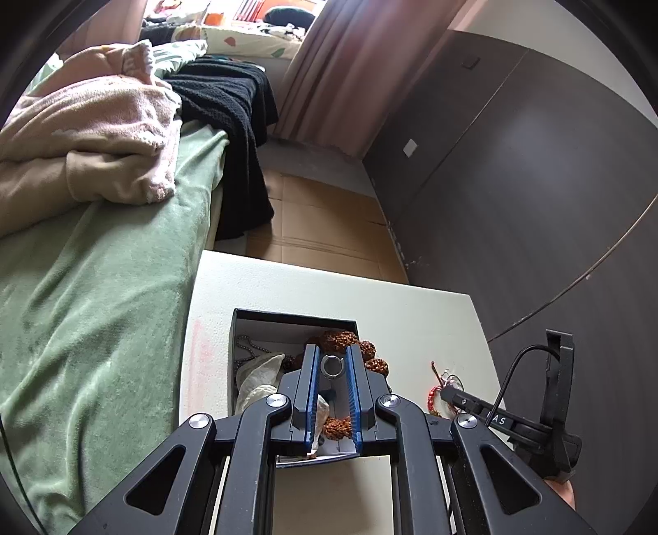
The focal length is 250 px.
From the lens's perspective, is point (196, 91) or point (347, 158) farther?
point (347, 158)

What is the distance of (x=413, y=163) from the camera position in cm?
110.5

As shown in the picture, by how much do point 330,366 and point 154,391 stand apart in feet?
0.536

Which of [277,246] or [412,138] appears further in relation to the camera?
[412,138]

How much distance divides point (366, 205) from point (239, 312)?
1216 millimetres

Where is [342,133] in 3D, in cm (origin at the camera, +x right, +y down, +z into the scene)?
(7.2, -93.4, 134.8)

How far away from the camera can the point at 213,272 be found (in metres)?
0.245

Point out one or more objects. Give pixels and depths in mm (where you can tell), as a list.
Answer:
- black jewelry box (288, 319): 197 mm
- dark cabinet wall (534, 185): 543 mm
- white pouch (257, 377): 173 mm
- green cover (103, 288)
- silver chain (249, 349)
- small silver ring (332, 365)

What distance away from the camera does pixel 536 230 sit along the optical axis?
549 millimetres

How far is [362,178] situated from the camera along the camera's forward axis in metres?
1.448

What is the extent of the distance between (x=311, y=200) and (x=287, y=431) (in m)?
1.148

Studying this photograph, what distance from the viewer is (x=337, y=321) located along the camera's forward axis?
0.207m

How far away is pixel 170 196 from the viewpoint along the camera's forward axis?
0.918ft

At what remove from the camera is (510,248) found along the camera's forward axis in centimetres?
63.6

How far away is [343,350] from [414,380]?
137mm

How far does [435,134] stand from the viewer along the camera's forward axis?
0.960 m

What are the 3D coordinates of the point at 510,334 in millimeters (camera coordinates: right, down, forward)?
(532, 143, 605)

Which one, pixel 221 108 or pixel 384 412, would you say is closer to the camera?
pixel 384 412
